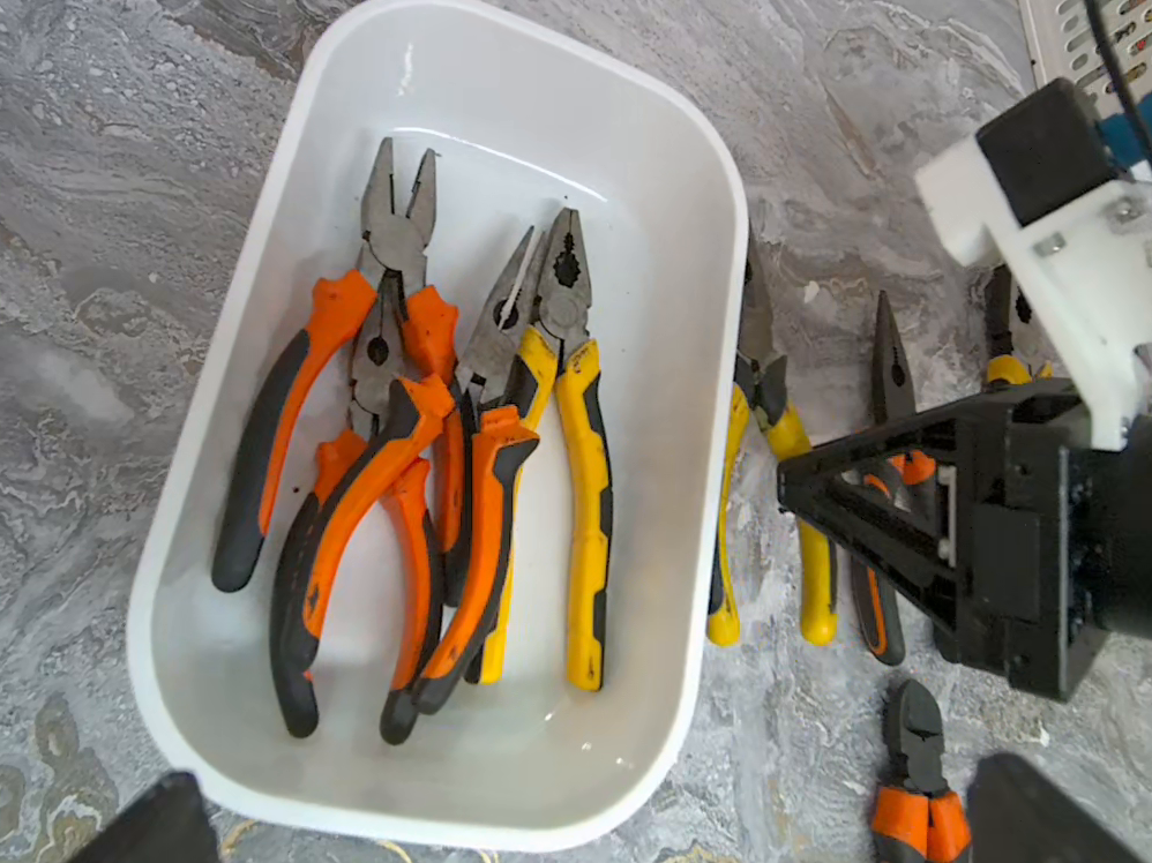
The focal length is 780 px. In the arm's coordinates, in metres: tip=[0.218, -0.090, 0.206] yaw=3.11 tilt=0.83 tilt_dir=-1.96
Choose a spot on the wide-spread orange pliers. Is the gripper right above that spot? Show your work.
Wide-spread orange pliers: pixel (391, 262)
Spot straight below the gripper: (397, 679)
Error right in the image ≈ -0.012 m
Error up in the image ≈ 0.132 m
Image right, in the arm's axes = (cos(yaw), sin(yaw)) = (cos(3.11), sin(3.11)) = (-1.000, 0.032)
Image up, in the arm's axes = (-sin(yaw), cos(yaw)) = (-0.032, -1.000)
Move = error right * image right + error up * image up = -0.012 * (-1.000, 0.032) + 0.132 * (-0.032, -1.000) = (0.008, -0.132) m
New position = tip + move = (0.218, -0.090) + (0.008, -0.132) = (0.226, -0.222) m
Length of the move = sqrt(0.008^2 + (-0.132)^2) = 0.132 m
Lined up (within 0.02 m)? 0.132 >= 0.02, so no
